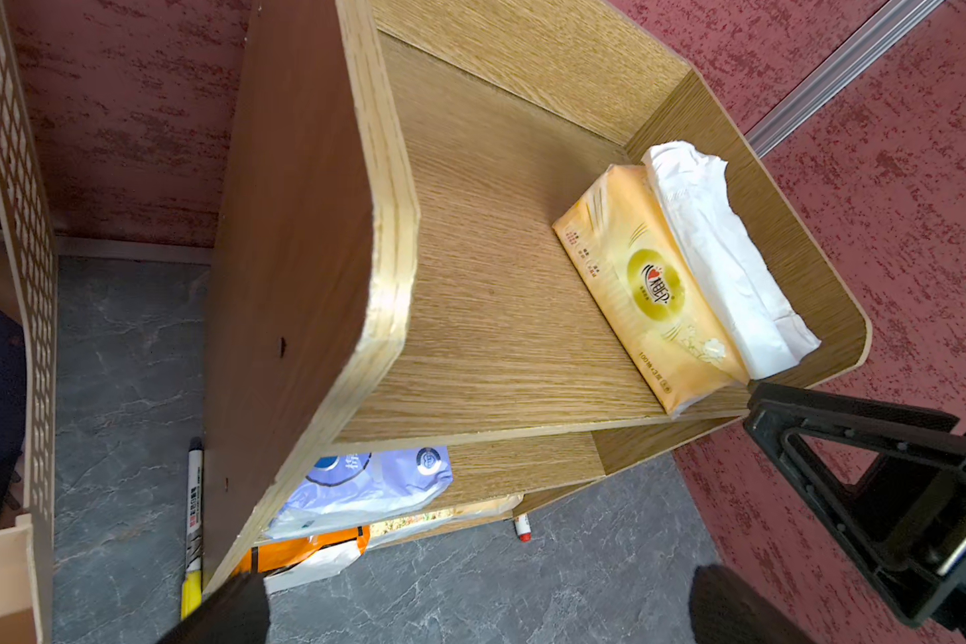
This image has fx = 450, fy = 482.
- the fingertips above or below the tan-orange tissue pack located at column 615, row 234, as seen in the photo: below
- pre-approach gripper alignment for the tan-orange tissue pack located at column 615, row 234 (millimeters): 77 to the right / 23 up
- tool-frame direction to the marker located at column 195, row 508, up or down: down
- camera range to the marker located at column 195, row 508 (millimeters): 375
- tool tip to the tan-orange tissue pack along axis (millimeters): 189
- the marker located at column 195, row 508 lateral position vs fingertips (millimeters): 239 to the left
